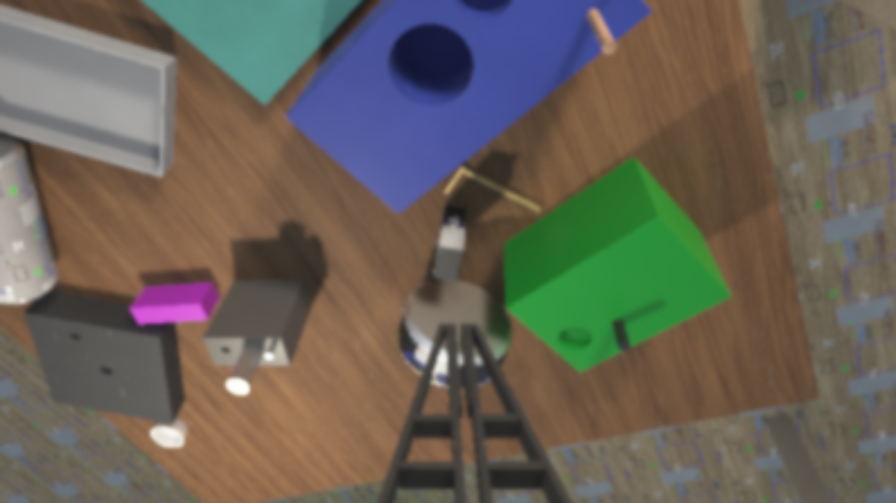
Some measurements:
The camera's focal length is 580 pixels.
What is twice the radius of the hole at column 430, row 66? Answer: Approximately 4.4 centimetres
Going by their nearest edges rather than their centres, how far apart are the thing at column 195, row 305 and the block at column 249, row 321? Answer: Approximately 1.8 centimetres
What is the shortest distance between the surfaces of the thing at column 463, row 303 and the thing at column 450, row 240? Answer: Approximately 3.9 centimetres
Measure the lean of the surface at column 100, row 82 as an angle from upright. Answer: Approximately 90 deg
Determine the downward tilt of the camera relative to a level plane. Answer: Approximately 51 deg
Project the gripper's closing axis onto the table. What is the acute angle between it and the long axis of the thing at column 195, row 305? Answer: Approximately 10 deg
